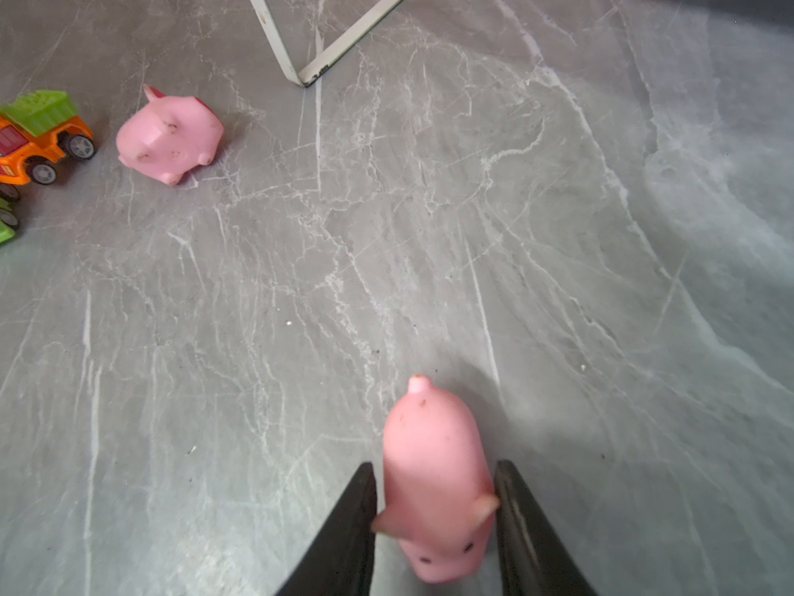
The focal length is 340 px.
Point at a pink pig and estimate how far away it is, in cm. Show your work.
Location: (166, 141)
Edge pixels: (151, 177), (188, 96)
Span in the image = sqrt((188 - 151)^2 + (177 - 96)^2) = 89 px
True span ≈ 4.2 cm
Distance = focal length * true span / span in the image = 340 * 4.2 / 89 = 16.0 cm
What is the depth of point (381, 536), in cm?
10.6
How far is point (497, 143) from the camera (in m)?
0.169
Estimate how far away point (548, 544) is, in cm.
6.5
